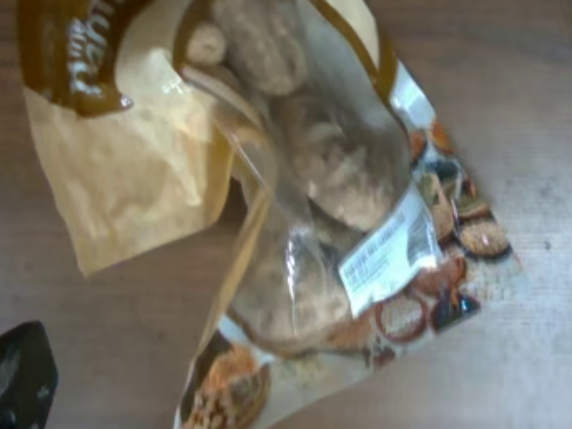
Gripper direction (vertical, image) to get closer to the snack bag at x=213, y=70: up.
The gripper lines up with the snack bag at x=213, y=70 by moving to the left.
